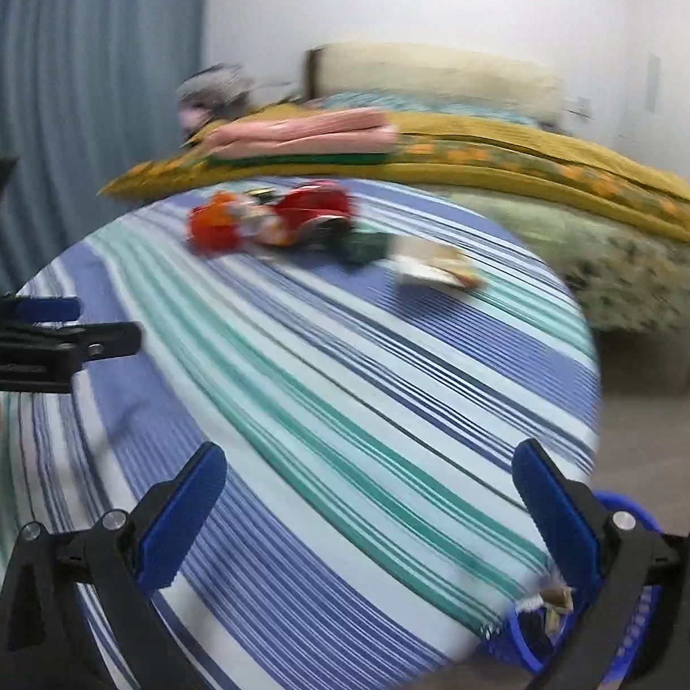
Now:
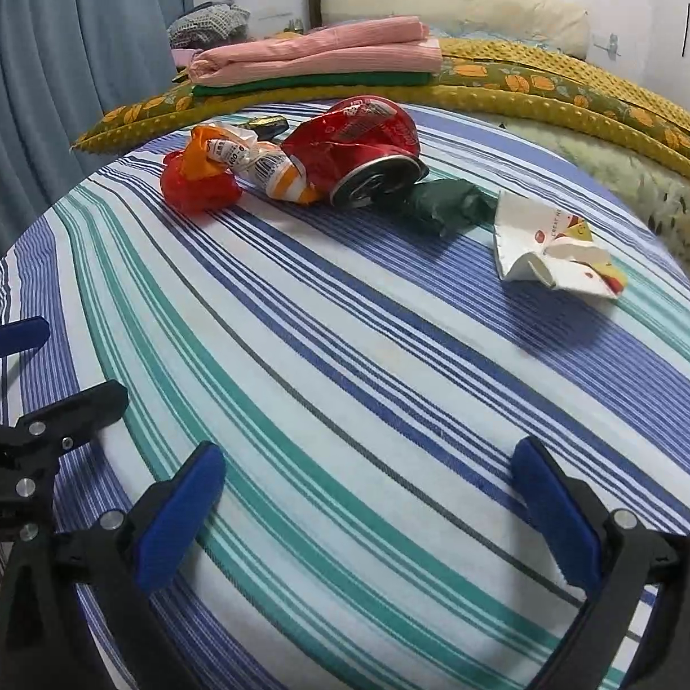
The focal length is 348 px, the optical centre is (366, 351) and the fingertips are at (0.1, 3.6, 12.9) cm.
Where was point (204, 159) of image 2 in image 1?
[219, 215]
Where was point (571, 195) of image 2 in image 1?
[472, 238]
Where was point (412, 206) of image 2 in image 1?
[346, 245]
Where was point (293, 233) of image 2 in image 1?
[274, 262]
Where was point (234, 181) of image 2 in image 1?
[238, 230]
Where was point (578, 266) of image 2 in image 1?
[439, 271]
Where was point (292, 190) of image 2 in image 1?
[276, 237]
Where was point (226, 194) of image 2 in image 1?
[231, 238]
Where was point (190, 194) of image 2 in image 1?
[208, 236]
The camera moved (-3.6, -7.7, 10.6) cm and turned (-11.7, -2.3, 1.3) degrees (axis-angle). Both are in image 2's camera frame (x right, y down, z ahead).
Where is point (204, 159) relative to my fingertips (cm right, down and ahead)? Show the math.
Same point in image 1: (219, 215)
Lens distortion: too large to triangulate
Depth by eye: about 16.9 cm
Right of the camera: about -9.7 cm
Down from the camera: about -11.6 cm
From the fingertips = (right, down, depth) - fingertips = (-9.7, -11.6, 16.9) - (0.1, 3.6, 12.9) = (-9.8, -15.2, 4.0) cm
Between the fingers? no
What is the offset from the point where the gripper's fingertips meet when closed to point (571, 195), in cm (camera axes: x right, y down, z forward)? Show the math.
Same point in image 1: (472, 238)
Lens distortion: too large to triangulate
Depth by eye: about 22.1 cm
Right of the camera: about 16.4 cm
Down from the camera: about -12.5 cm
From the fingertips = (right, down, depth) - fingertips = (16.4, -12.5, 22.1) - (0.1, 3.6, 12.9) = (16.3, -16.1, 9.2) cm
Between the fingers? no
